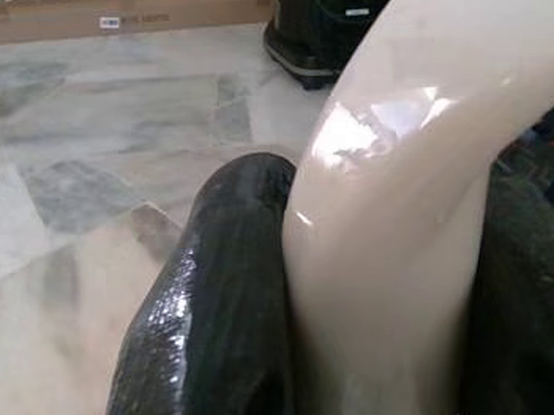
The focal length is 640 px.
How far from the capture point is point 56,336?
3.070 feet

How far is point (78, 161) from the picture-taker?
1243 millimetres

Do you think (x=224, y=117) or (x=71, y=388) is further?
(x=224, y=117)

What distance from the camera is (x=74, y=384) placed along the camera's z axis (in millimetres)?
882

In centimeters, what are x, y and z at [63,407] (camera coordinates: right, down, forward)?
(-28.3, 26.6, 85.7)

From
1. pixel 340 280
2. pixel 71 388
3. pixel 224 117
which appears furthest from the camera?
pixel 224 117

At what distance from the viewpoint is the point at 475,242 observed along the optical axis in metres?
0.064

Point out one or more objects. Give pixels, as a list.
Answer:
- cream dustpan handle (409, 243)

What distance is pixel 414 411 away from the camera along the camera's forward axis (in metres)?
0.073

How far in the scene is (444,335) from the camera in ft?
0.219

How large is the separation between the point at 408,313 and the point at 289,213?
0.61 inches

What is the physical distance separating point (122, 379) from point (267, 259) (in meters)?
0.020

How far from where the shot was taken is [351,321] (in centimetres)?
6.5

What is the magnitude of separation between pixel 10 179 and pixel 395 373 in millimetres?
1239

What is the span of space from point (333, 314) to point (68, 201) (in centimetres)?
115.8

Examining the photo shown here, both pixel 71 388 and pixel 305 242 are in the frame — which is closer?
pixel 305 242

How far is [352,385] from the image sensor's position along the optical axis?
0.070 m

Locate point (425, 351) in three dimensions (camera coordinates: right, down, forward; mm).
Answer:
(16, 15, 67)
